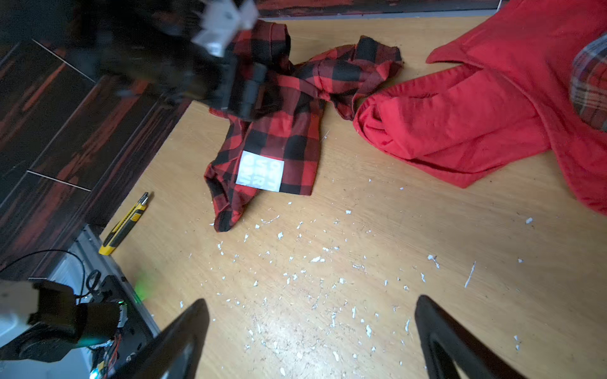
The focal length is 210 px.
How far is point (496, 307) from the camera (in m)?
0.222
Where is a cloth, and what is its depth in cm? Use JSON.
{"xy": [462, 120], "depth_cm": 24.6}
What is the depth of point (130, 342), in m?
0.362
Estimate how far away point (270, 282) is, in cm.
32.2
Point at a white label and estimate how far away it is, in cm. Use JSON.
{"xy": [260, 170], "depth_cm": 33.9}
